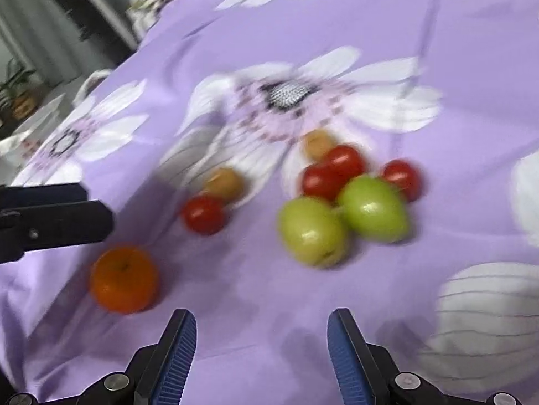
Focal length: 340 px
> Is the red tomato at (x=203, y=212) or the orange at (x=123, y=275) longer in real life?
The orange.
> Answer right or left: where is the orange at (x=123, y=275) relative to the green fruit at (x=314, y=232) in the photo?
Left.
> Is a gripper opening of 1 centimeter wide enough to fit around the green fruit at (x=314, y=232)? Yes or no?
No.
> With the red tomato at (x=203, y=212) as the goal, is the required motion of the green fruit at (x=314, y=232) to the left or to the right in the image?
Left.
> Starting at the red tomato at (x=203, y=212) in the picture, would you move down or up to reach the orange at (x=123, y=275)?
Down.
